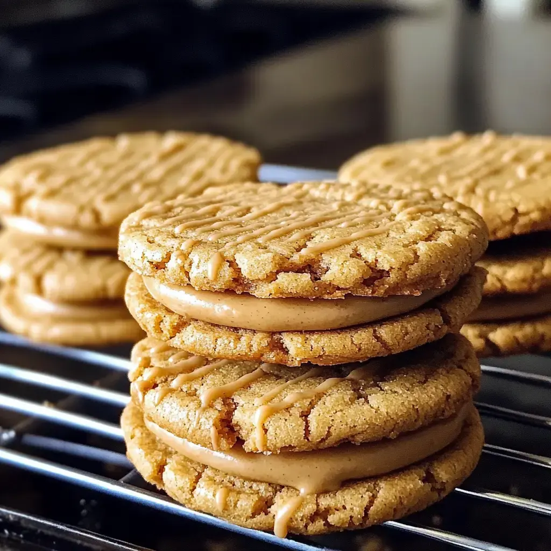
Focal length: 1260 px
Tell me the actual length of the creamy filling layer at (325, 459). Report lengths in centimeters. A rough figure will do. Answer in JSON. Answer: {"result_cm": 6}
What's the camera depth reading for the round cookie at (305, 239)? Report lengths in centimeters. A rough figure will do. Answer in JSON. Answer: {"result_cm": 26}
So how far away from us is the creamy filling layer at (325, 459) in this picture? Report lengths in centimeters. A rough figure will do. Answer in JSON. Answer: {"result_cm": 25}
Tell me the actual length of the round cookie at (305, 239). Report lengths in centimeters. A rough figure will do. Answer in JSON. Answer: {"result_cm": 8}
